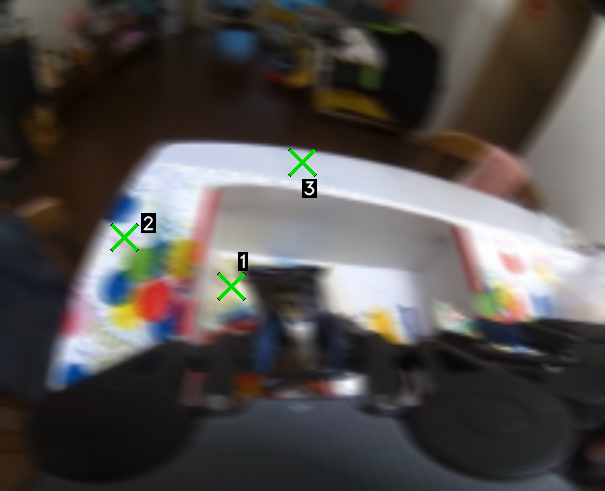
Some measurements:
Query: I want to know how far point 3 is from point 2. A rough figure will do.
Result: 12 inches.
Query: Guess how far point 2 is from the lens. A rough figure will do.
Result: 13 inches.
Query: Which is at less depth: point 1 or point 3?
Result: Point 1.
